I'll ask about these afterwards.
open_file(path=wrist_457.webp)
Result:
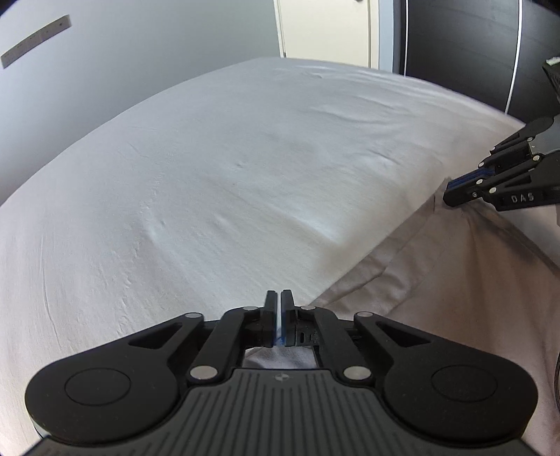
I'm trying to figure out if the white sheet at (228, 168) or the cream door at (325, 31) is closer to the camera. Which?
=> The white sheet.
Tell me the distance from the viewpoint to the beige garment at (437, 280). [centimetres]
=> 21.2 centimetres.
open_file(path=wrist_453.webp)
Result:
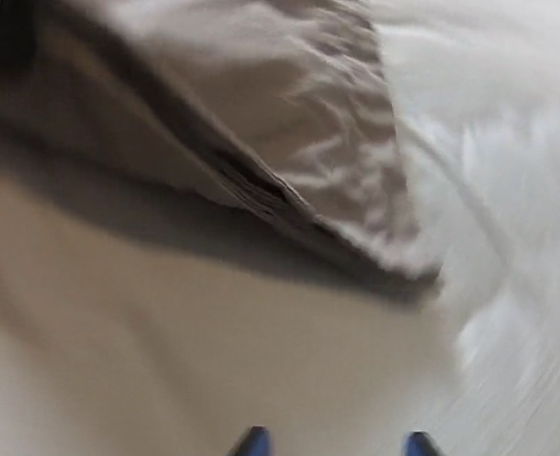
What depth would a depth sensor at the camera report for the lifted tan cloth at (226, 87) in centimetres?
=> 24.6 centimetres.
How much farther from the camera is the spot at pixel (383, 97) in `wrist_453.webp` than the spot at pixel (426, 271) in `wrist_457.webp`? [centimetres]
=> 9.8 centimetres.
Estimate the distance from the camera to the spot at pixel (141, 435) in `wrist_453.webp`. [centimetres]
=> 17.1 centimetres.
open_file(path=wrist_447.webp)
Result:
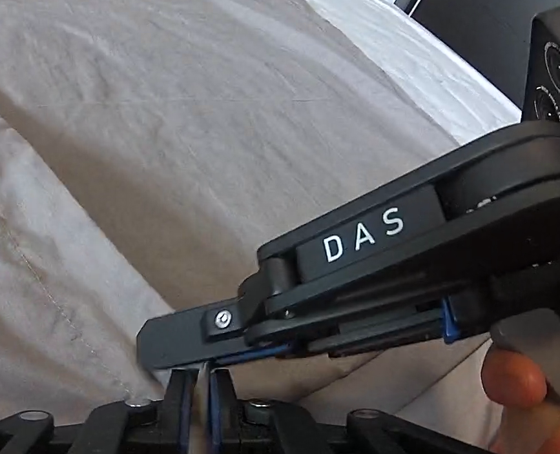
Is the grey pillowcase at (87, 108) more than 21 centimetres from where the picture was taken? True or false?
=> True.
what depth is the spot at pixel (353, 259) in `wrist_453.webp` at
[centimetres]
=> 25.5 centimetres.
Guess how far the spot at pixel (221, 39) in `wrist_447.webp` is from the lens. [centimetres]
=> 50.7 centimetres.
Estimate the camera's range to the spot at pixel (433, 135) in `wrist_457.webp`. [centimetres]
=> 38.1 centimetres.
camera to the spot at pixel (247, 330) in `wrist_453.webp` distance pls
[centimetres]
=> 21.1 centimetres.
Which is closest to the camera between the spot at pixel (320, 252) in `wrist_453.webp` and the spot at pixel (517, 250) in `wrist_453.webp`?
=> The spot at pixel (320, 252) in `wrist_453.webp`.
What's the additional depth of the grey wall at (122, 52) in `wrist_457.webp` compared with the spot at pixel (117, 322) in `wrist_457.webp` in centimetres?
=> 76.9 centimetres.
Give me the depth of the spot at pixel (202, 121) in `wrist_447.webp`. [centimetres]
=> 38.7 centimetres.
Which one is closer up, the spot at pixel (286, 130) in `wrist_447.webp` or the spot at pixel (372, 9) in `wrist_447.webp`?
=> The spot at pixel (286, 130) in `wrist_447.webp`.
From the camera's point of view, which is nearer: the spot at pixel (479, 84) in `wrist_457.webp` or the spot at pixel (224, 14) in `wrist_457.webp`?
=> The spot at pixel (479, 84) in `wrist_457.webp`.
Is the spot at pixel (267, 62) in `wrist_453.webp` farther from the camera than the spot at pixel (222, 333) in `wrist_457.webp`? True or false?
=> True.
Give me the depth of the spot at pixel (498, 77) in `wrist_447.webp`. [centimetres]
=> 173.3 centimetres.
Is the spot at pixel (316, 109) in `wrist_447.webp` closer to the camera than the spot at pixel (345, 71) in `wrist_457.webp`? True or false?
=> True.
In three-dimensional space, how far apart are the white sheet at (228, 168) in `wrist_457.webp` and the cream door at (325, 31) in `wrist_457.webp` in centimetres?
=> 169.5 centimetres.
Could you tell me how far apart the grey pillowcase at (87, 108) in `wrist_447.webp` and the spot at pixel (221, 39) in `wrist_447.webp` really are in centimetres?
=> 23.1 centimetres.
